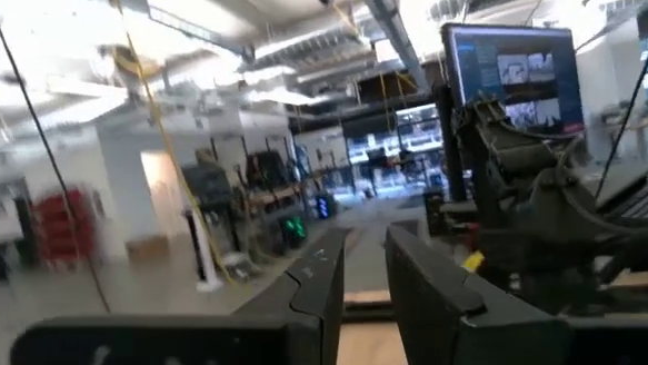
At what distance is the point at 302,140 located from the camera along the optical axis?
6.13 meters

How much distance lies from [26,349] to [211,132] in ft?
19.26

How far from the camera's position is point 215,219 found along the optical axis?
14.046ft

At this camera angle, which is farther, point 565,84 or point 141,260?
point 141,260

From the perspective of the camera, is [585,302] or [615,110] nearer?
[585,302]

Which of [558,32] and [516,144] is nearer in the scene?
[516,144]

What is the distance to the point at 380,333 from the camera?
74.0 centimetres

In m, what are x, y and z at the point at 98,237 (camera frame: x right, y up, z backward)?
(-3.296, -0.805, -5.263)

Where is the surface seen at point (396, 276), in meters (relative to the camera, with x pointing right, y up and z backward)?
(0.019, -0.024, -0.092)

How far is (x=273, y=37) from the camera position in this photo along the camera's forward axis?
4397 millimetres

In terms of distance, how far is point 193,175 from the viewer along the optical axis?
415.8 centimetres

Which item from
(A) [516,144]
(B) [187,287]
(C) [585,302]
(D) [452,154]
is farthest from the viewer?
(B) [187,287]

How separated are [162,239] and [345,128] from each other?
11.102 feet

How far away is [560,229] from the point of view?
14.39 inches

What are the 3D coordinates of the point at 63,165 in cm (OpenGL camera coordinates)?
(-371.5, 24.5, -515.7)

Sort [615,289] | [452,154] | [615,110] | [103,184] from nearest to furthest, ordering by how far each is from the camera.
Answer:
1. [615,289]
2. [452,154]
3. [615,110]
4. [103,184]

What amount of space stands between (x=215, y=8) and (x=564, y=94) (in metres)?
3.47

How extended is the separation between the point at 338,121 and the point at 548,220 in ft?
18.80

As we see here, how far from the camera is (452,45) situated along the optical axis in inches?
40.17

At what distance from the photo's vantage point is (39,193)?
194.69 inches

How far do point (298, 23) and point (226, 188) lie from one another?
7.078 feet

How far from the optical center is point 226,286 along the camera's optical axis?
390.1 cm

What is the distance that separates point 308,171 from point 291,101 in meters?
1.21
